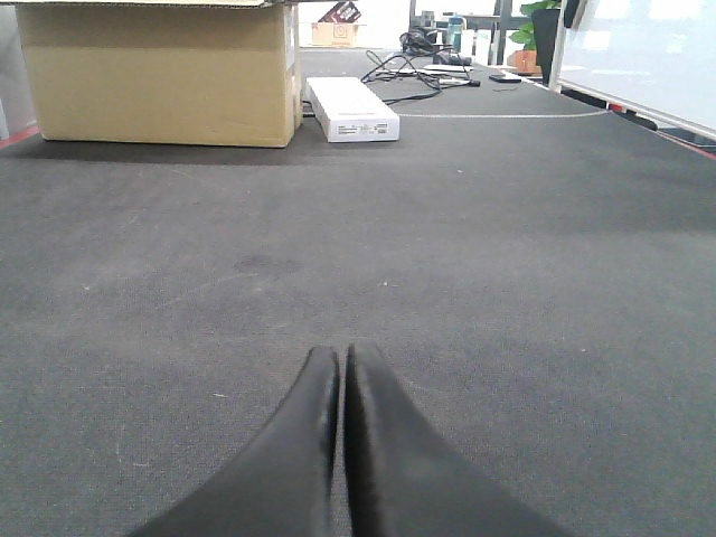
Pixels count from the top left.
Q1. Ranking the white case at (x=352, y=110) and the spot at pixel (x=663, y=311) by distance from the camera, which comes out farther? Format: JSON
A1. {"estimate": "white case at (x=352, y=110)"}

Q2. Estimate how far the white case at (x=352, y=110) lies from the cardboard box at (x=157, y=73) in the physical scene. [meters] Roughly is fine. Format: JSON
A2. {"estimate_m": 0.38}

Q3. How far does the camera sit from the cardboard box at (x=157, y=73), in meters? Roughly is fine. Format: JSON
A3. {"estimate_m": 0.97}

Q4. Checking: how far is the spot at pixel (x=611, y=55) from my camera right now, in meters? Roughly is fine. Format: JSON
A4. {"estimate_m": 1.43}

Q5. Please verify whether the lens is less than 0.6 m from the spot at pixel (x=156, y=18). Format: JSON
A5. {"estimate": false}

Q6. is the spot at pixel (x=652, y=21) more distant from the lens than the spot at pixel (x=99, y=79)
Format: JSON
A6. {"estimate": true}

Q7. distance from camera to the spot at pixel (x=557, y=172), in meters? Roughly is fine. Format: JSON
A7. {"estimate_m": 0.90}

